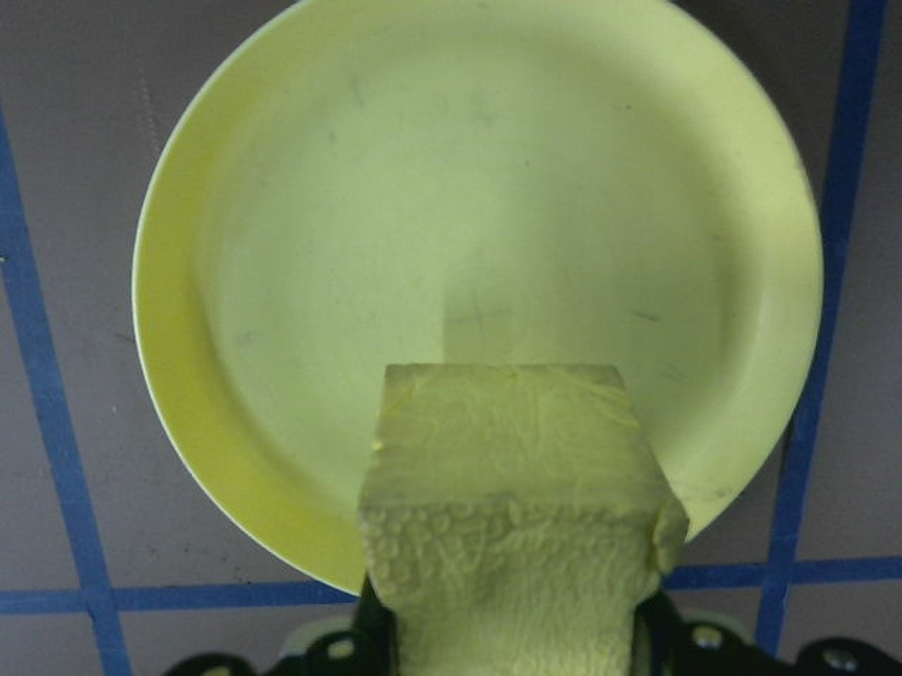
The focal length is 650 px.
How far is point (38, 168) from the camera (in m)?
0.18
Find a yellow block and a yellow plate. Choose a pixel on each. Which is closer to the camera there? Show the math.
Yellow block: at (515, 528), depth ≈ 11.7 cm
Yellow plate: at (479, 211), depth ≈ 18.3 cm
Comparison: 11.7 < 18.3
Answer: yellow block
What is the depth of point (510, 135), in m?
0.18
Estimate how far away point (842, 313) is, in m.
0.20
